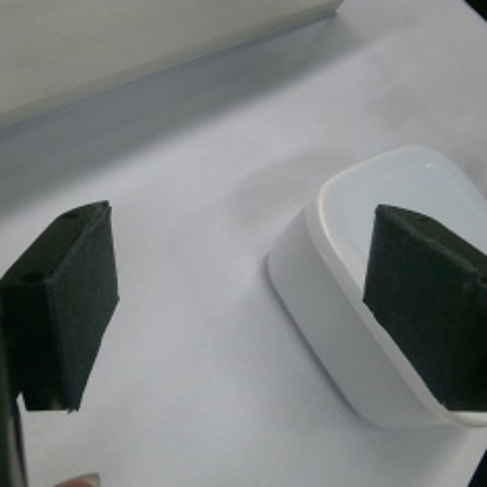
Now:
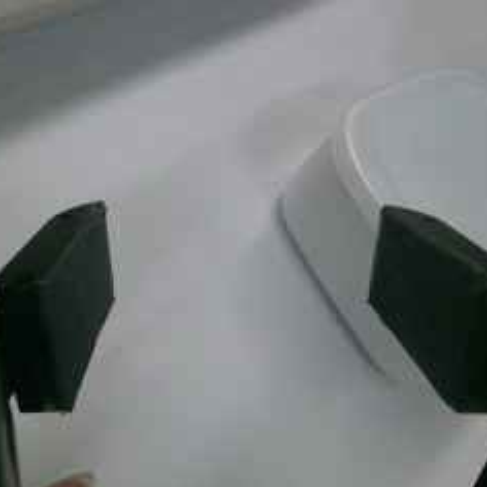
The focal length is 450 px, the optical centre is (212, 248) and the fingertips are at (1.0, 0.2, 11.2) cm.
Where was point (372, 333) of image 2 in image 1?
[350, 378]
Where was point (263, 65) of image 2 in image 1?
[250, 137]
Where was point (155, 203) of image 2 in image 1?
[154, 261]
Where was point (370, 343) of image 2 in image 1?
[348, 388]
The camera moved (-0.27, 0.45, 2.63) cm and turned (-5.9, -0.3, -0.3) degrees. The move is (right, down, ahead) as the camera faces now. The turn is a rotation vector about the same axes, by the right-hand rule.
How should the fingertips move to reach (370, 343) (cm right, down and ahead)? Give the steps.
In image 1: (348, 388)
Lens distortion: small
With the camera's turn undone = (348, 388) rotated by (5.9, 0.3, 0.3) degrees = (346, 339)
Disparity in x = 346 - 370 = -24 px
Pixels from centre = 346 - 212 = 134 px
Depth = (focal length · move right - pixels from centre · move ahead) / disparity = (450 · (-0.27) - 134 · 2.63) / (-24) = (-121.5 - 352.42) / (-24) = -473.92 / (-24) = 19.7 cm
Right of the camera = (x - centre x) · depth / focal length = (370 - 212) · 19.7 / 450 = 6.9 cm
Down from the camera = (y - centre y) · depth / focal length = (343 - 248) · 19.7 / 450 = 4.2 cm
From the fingertips = (right, down, depth) - fingertips = (6.9, 4.2, 19.7) - (1.0, 0.2, 11.2) = (5.9, 4.0, 8.5) cm
Between the fingers? no
